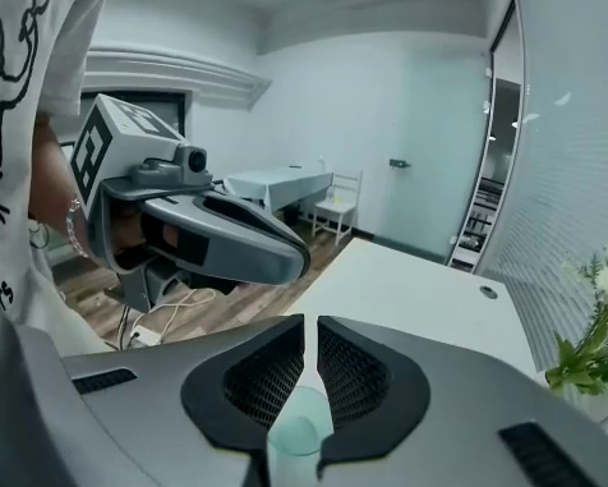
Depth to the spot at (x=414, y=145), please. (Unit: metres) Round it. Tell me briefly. Looking through the camera, the spot at (x=414, y=145) is about 1.62 m away.
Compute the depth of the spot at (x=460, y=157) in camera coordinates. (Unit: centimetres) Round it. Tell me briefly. Along the camera's viewing axis, the spot at (x=460, y=157) is 142 cm out.
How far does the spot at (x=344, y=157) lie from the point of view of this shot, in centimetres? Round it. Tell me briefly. The z-distance from the camera to the spot at (x=344, y=157) is 210 cm.
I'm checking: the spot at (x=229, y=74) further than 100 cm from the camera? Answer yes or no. yes
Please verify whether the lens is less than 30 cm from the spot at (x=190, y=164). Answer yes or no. yes
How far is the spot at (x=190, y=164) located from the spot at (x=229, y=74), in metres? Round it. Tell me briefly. The estimated distance from the spot at (x=229, y=74) to the spot at (x=190, y=164) is 2.84 m.
